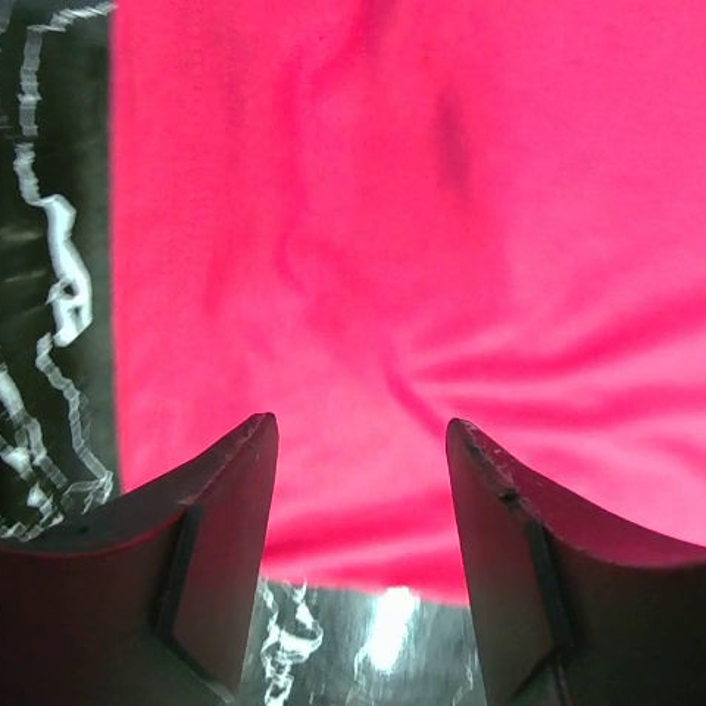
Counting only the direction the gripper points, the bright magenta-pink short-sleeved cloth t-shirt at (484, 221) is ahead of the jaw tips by 67 millimetres.
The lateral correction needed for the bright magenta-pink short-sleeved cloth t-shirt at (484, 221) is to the right.
